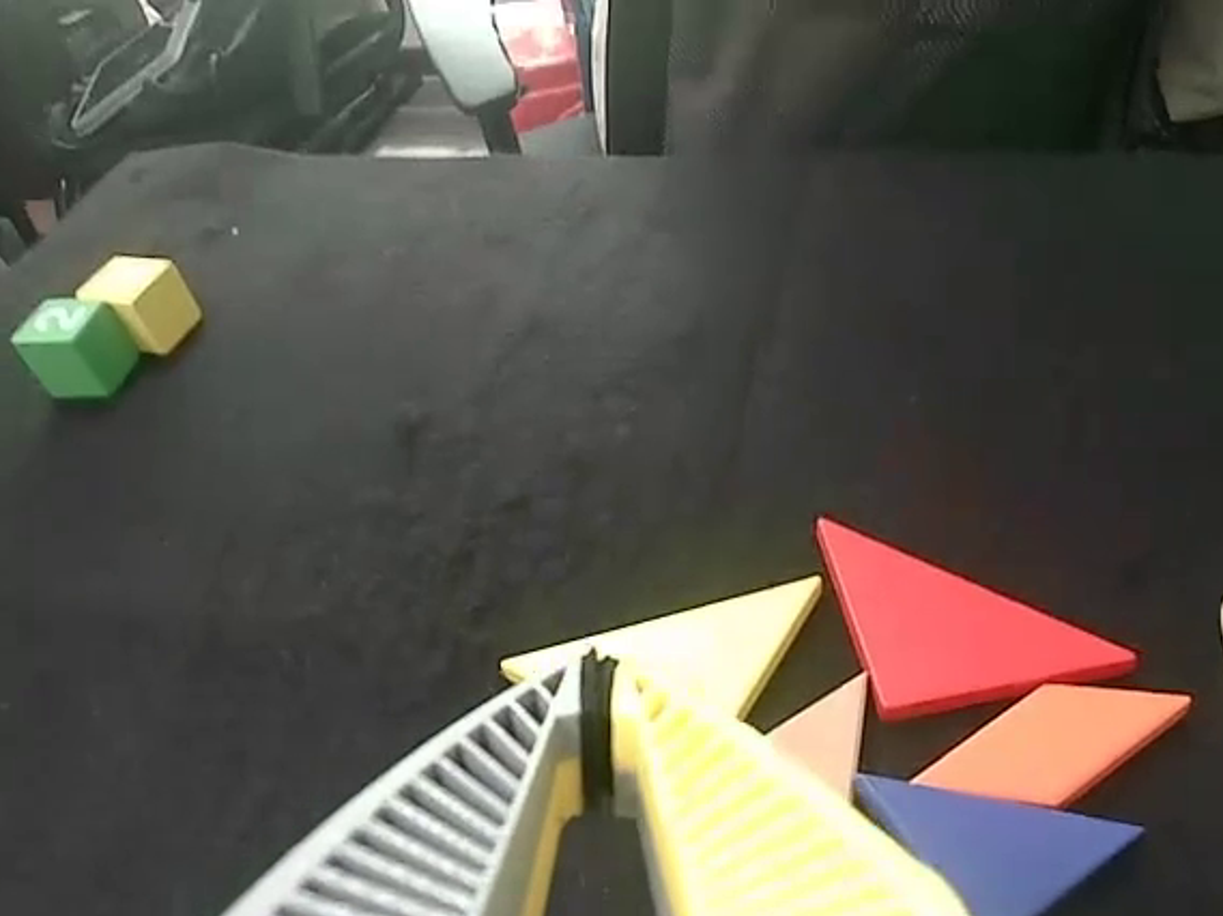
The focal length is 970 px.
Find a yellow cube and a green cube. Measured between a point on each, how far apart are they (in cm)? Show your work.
Yellow cube: at (145, 302), depth ≈ 40.3 cm
Green cube: at (76, 351), depth ≈ 38.4 cm
Gap across the image ≈ 2.9 cm
Depth gap = 40.3 - 38.4 = 1.9 cm
Straight-line distance = √(gap across the image² + depth gap²) = √(2.9² + 1.9²) = 3.5 cm
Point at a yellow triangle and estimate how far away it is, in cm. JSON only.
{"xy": [682, 648], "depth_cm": 28.4}
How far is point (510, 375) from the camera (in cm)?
38.0
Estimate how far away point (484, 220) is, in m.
0.453
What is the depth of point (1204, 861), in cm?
23.0
